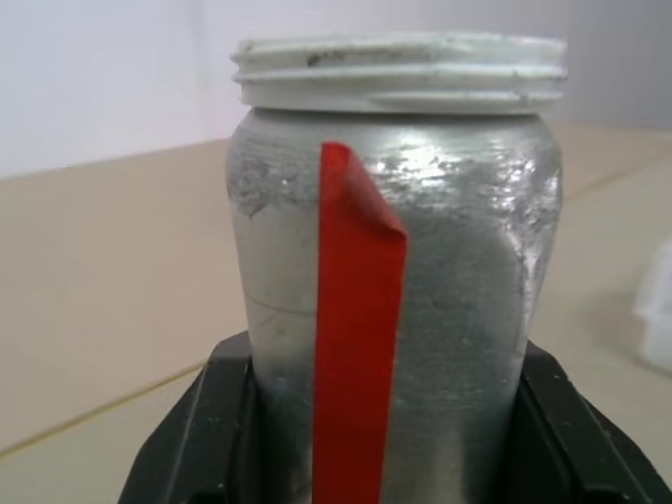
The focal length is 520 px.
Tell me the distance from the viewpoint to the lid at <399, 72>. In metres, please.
approx. 0.055 metres
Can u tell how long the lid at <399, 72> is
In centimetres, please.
approx. 3.9 centimetres
